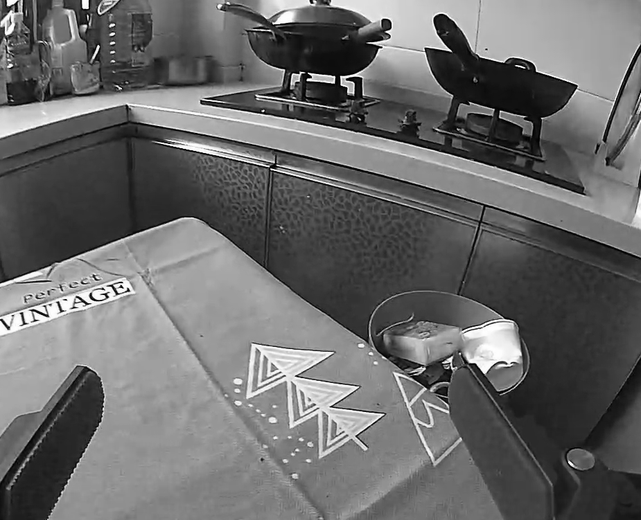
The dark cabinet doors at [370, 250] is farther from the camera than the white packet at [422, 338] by 9 inches.
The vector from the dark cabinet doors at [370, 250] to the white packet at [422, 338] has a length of 10 inches.
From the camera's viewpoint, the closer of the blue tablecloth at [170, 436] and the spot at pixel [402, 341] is the blue tablecloth at [170, 436].
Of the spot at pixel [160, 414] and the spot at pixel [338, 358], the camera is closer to the spot at pixel [160, 414].
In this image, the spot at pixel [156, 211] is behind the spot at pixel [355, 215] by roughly 9 inches.
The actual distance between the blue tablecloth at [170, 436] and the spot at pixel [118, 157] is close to 30 inches.
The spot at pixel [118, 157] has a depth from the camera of 34 inches.
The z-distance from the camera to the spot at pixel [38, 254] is 29 inches.
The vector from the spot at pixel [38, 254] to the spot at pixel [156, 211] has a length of 12 inches.
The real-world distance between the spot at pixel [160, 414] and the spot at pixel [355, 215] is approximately 19 inches.
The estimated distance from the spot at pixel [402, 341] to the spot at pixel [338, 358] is 6 inches.
